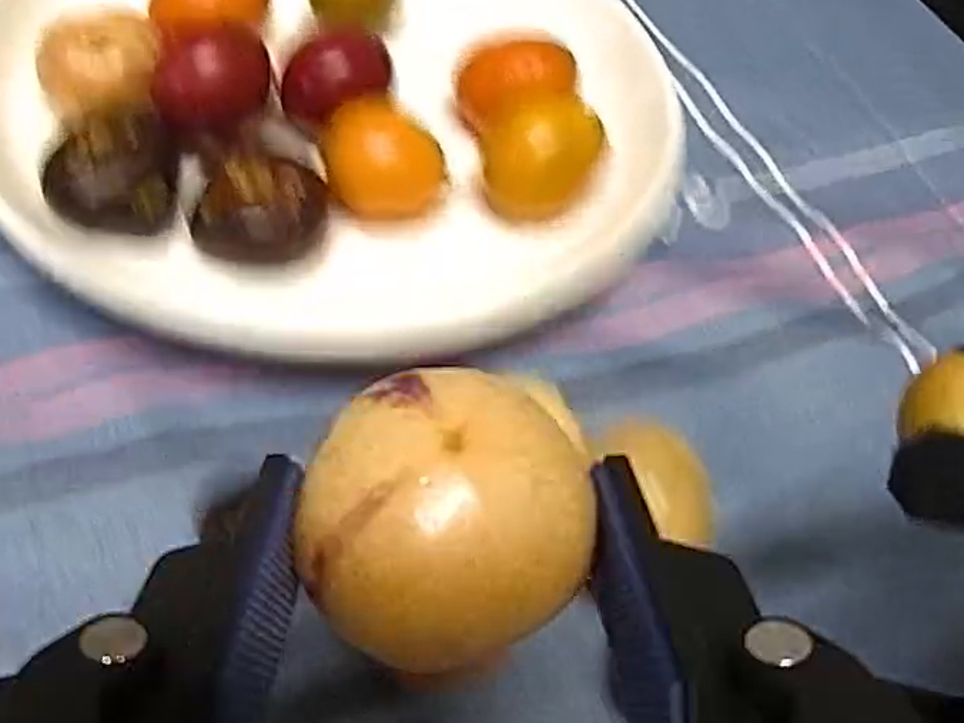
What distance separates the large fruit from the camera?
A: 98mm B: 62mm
A
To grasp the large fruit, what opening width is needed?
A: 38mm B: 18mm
A
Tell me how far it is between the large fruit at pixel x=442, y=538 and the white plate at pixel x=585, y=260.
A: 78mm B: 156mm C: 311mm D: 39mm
B
